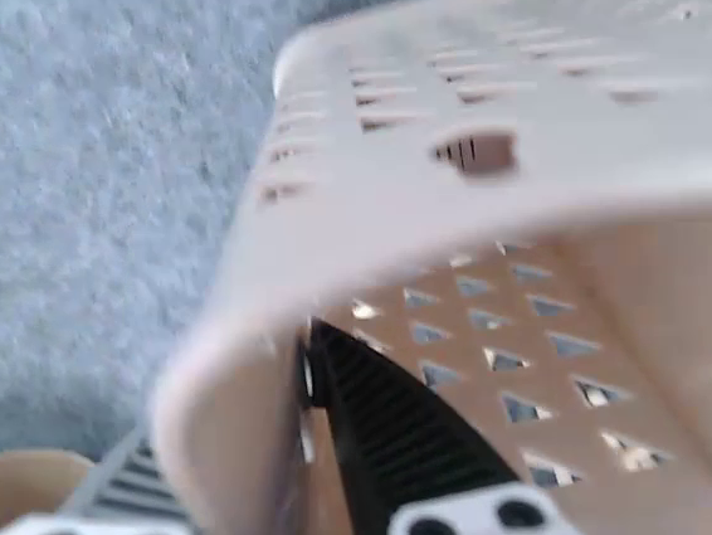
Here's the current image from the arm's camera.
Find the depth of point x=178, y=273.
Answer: About 9.3 in.
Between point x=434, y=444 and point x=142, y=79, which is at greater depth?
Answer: Point x=142, y=79.
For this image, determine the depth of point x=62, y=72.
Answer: About 8.5 in.
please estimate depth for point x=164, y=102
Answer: About 8.6 in.
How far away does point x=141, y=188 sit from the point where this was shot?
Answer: About 9.0 in.
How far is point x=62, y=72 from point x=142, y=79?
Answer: About 1.2 in.
